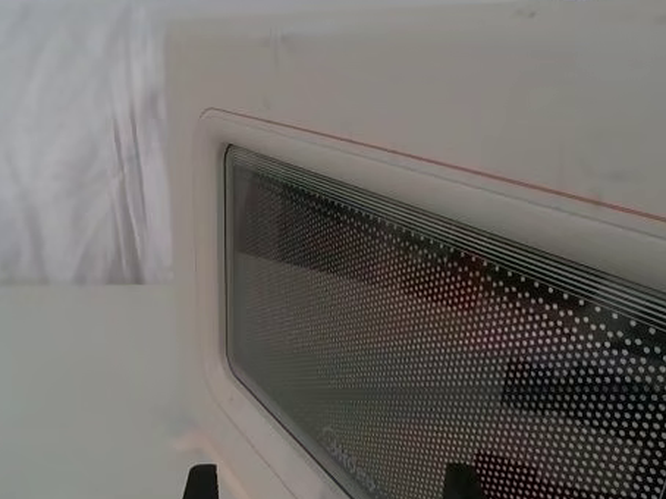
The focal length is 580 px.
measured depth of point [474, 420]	18cm
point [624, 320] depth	15cm
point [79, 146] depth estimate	62cm
